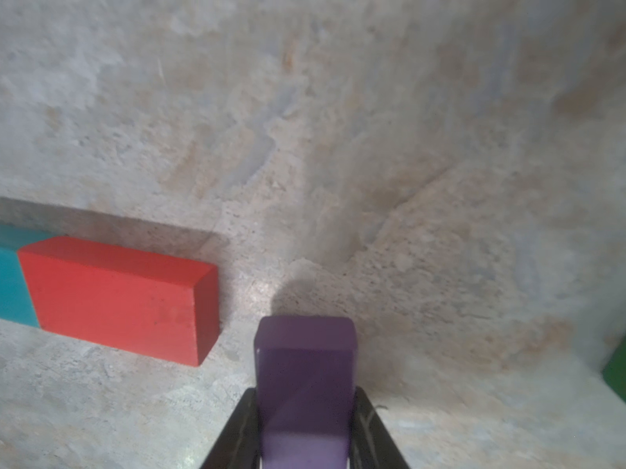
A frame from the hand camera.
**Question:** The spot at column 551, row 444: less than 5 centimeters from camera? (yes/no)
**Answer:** no

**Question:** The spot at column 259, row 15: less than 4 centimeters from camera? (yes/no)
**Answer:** no

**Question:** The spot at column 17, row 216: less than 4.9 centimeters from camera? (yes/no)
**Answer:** no

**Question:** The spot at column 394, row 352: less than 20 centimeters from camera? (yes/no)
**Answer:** yes

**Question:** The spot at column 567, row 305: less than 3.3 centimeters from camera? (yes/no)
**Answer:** no

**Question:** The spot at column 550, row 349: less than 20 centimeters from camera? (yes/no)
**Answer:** yes

